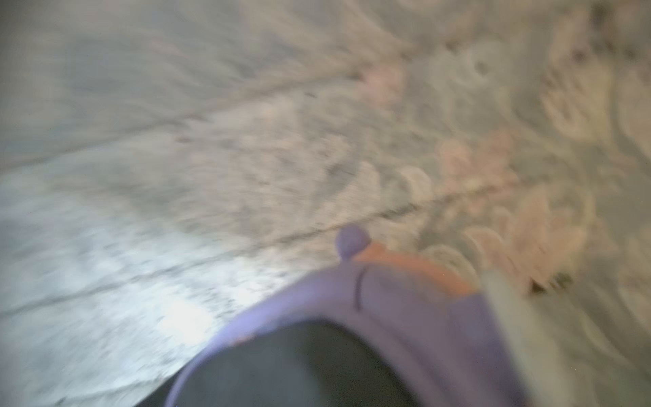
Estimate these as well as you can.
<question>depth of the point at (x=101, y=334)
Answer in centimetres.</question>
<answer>17</answer>
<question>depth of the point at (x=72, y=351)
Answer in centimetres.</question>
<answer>17</answer>
